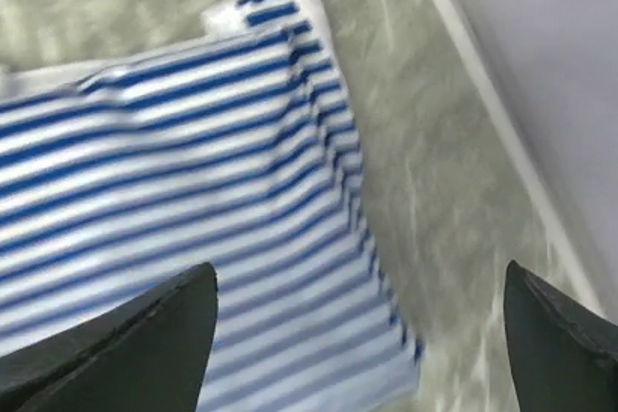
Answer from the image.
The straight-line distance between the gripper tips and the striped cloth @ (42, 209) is 128 mm.
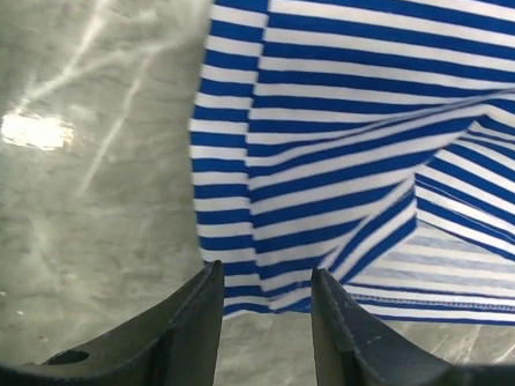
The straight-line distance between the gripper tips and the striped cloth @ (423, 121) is 92 mm.
